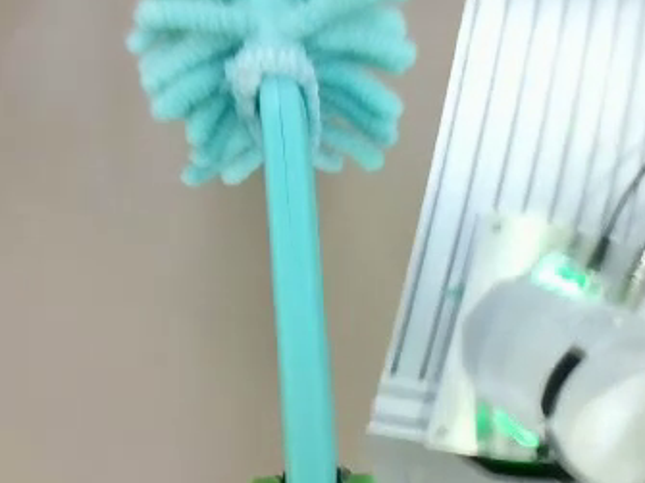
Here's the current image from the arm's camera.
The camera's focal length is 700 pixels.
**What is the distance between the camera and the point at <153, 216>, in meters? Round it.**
Approximately 0.49 m.

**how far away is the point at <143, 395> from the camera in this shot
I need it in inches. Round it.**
I'd say 20 in.

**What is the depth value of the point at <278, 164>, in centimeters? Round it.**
Approximately 14 cm.

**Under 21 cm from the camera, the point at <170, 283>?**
No

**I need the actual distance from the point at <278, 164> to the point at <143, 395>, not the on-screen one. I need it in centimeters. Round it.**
Just about 41 cm.

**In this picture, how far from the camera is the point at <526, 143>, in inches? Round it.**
26 in.

